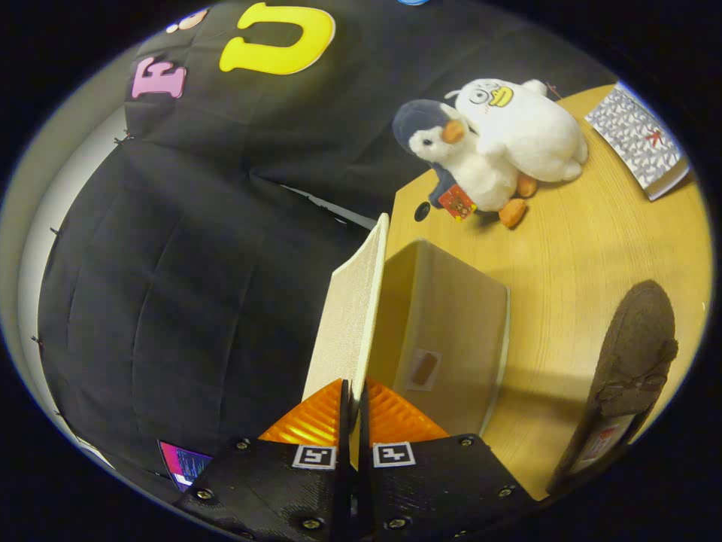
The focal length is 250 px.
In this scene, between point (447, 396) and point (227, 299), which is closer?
point (447, 396)

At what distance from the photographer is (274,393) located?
0.782 m

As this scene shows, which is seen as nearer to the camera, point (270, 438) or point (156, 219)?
point (270, 438)

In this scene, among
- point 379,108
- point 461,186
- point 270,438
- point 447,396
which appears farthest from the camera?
point 379,108

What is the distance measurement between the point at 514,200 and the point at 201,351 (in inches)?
38.82

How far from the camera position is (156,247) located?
0.664 meters

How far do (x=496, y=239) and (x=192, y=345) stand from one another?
0.945 meters

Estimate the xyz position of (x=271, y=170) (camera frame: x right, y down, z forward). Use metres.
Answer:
(-0.331, -0.437, 0.817)

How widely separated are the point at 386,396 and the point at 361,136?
0.708m

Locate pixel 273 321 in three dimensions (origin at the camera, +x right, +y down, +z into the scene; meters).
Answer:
(-0.313, 0.206, 0.826)

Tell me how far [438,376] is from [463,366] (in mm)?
38

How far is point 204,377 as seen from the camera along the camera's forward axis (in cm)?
68.0

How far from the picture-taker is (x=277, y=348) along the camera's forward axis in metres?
0.817

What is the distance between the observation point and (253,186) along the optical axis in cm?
83.4

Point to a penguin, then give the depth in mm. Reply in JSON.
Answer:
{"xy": [459, 162], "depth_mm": 288}

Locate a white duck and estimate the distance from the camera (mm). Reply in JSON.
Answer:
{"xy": [528, 128], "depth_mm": 199}

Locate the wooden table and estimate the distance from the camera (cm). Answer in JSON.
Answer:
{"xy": [565, 248], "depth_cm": 23.6}

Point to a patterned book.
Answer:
[636,140]

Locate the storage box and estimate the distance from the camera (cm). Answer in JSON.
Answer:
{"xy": [449, 330], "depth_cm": 21.1}

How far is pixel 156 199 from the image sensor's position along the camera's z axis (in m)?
0.666

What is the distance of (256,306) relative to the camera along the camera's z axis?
2.642 ft

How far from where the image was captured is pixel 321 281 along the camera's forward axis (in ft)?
2.992
